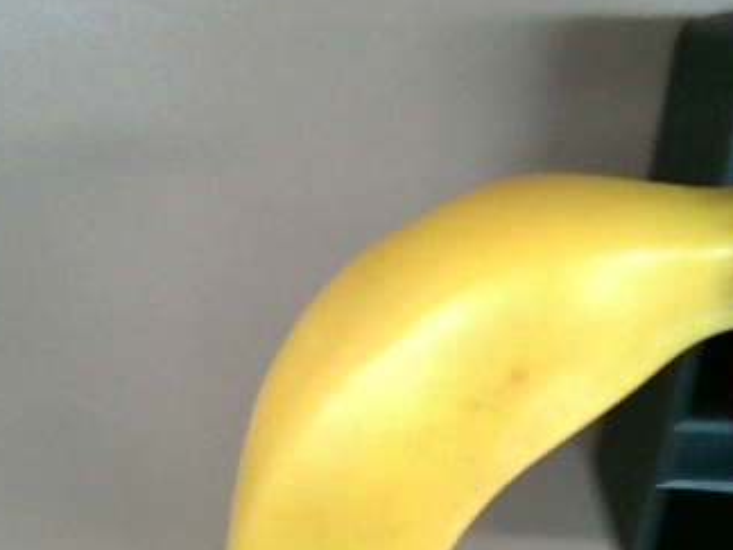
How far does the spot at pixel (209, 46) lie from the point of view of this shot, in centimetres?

About 37.3 centimetres

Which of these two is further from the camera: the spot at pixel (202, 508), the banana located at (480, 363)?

The spot at pixel (202, 508)

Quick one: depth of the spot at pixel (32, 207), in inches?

About 15.5 inches

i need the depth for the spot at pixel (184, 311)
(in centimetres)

About 40.8 centimetres

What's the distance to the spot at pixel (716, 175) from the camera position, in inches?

About 12.0 inches

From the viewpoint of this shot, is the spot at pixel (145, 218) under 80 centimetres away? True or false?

True

